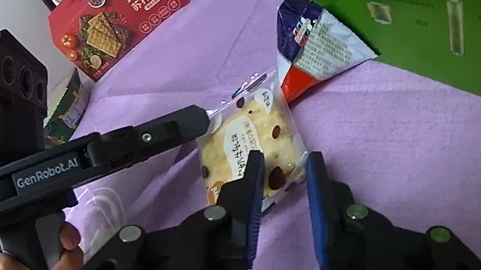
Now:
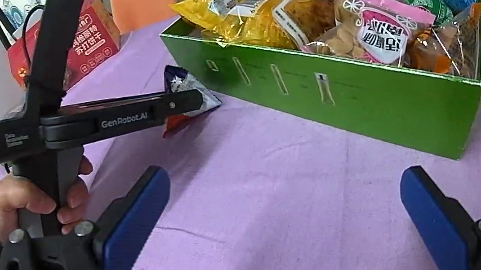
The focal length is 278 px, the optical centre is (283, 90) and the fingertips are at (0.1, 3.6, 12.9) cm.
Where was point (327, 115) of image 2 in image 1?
out of view
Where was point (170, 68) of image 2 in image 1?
[292, 3]
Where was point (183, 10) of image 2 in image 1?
out of view
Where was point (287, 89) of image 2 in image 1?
out of view
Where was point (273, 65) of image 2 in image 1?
out of view
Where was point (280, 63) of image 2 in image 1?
out of view
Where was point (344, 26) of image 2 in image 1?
out of view
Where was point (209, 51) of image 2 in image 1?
out of view
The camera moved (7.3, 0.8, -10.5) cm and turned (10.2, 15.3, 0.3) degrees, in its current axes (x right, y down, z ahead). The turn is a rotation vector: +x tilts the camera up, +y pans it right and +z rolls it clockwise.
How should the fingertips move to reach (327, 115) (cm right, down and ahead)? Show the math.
Same point in image 1: out of view, so can't triangulate
Estimated depth: about 19.5 cm
Right of the camera = (x - centre x) * depth / focal length = (327 - 283) * 19.5 / 278 = 3.1 cm
Down from the camera = (y - centre y) * depth / focal length = (115 - 90) * 19.5 / 278 = 1.8 cm
Offset = (right, down, depth) - fingertips = (3.1, 1.8, 19.5) - (0.1, 3.6, 12.9) = (3.0, -1.8, 6.6) cm
If I closed now, would that point be between the fingertips? no
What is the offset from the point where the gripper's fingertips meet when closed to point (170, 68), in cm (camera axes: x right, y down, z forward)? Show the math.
Same point in image 1: (292, 3)
Lens distortion: too large to triangulate
Estimated depth: about 24.3 cm
Right of the camera: about -10.5 cm
Down from the camera: about -2.0 cm
Offset = (right, down, depth) - fingertips = (-10.5, -2.0, 24.3) - (0.1, 3.6, 12.9) = (-10.6, -5.6, 11.4) cm
If I closed now, would that point be between the fingertips? no
